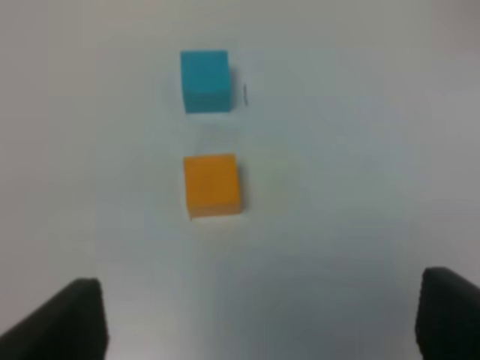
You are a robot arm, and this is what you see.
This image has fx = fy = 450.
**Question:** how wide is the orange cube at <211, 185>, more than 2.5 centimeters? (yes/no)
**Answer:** yes

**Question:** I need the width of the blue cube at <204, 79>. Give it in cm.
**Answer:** 4.0

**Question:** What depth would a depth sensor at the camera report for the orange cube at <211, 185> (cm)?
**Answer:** 34.0

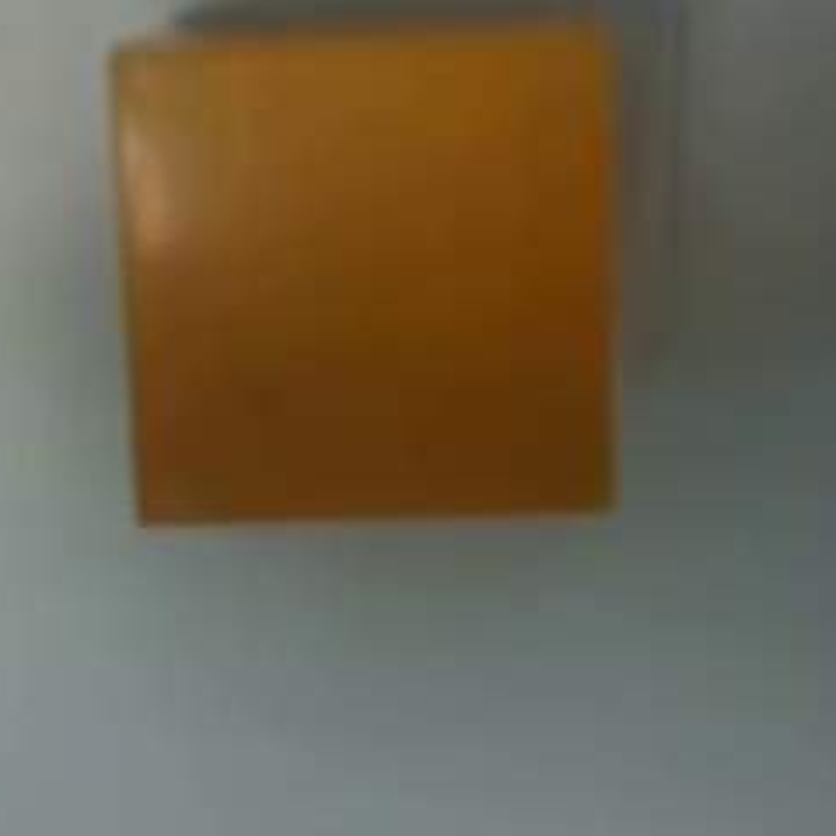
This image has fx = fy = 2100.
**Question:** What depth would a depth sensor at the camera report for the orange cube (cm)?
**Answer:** 16.8

